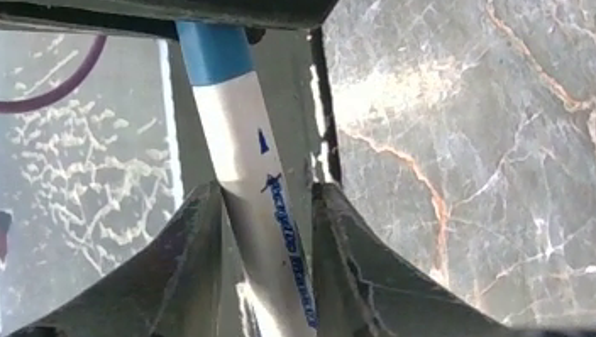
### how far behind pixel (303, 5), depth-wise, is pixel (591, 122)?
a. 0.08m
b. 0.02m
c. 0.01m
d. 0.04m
a

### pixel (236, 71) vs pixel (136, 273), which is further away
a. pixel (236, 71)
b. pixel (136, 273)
a

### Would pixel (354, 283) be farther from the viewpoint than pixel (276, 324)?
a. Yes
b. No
b

